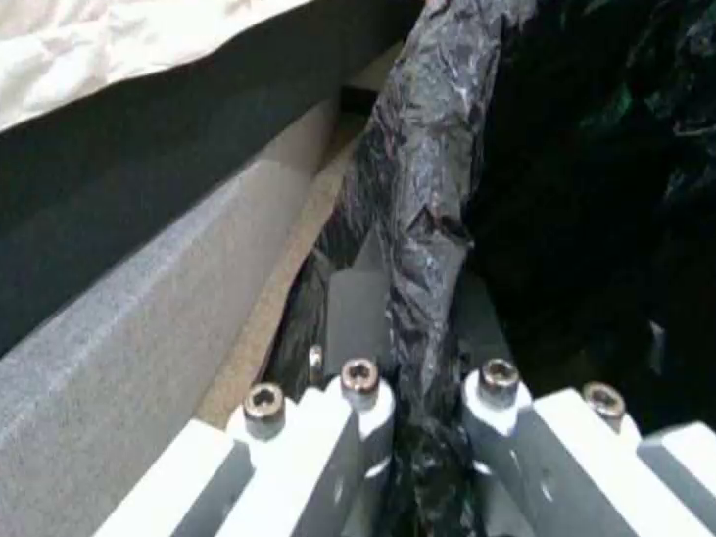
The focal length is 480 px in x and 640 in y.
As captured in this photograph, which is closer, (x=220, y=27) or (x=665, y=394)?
(x=665, y=394)

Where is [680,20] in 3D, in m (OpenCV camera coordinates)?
(0.112, -0.065, 0.166)

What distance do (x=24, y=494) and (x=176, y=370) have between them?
17.0cm

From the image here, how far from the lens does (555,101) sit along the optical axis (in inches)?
6.81

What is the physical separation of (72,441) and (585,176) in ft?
1.242

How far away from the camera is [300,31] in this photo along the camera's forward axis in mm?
577

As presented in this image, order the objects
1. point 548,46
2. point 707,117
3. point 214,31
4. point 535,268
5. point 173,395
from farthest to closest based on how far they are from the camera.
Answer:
point 173,395 → point 214,31 → point 535,268 → point 707,117 → point 548,46

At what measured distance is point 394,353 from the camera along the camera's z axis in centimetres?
10.2

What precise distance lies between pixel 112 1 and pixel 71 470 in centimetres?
26.3

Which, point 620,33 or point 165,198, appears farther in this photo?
point 165,198

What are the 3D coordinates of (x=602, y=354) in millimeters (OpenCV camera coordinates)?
(114, 30, 224)

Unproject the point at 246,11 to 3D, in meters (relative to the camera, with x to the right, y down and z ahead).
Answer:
(-0.103, -0.178, 0.438)

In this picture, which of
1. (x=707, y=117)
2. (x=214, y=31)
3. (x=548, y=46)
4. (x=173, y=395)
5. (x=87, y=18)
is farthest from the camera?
(x=173, y=395)

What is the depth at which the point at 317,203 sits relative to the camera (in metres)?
0.904

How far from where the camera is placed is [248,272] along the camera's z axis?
0.640 m

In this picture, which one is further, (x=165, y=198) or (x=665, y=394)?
(x=165, y=198)

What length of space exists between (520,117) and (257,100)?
0.426 meters

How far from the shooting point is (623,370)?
0.731 feet

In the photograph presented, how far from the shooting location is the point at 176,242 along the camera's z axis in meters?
0.468

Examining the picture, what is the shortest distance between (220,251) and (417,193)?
1.555 ft

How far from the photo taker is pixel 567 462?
2.95 inches

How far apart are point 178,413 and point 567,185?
1.444 ft

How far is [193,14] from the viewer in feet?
1.220
